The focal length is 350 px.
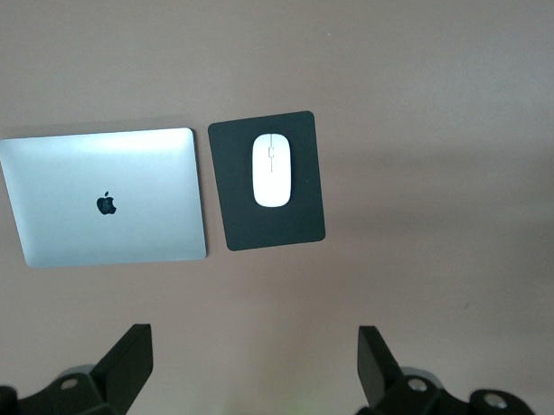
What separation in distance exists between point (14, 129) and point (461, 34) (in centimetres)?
68.6

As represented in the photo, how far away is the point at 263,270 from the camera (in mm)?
591

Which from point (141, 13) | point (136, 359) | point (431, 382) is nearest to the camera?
point (431, 382)

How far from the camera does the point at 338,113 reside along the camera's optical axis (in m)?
0.534

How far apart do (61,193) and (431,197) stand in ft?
1.948

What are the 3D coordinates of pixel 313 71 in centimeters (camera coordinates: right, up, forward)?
(5.4, 20.1, 52.0)

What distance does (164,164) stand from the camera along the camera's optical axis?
1.779 feet

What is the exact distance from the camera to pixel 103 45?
20.06 inches

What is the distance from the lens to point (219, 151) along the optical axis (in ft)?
1.788

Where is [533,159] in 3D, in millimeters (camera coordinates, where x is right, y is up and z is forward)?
(407, 76, 552)

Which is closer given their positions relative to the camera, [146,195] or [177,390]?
[146,195]

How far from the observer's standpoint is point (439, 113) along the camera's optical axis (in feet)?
1.754

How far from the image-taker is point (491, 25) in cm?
50.8

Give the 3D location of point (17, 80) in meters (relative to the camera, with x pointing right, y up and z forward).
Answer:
(-0.387, 0.190, 0.519)

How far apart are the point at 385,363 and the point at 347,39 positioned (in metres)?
0.497

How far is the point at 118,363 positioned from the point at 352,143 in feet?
1.588

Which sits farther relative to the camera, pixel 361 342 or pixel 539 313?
pixel 539 313

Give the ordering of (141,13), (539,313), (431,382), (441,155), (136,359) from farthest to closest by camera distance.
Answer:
1. (539,313)
2. (441,155)
3. (141,13)
4. (136,359)
5. (431,382)

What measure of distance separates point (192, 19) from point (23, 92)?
27.8 cm

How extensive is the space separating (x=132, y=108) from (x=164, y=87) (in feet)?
0.195

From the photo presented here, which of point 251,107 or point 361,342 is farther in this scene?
point 251,107

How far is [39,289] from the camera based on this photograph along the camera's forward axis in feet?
1.952

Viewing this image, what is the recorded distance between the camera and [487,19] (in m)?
0.506
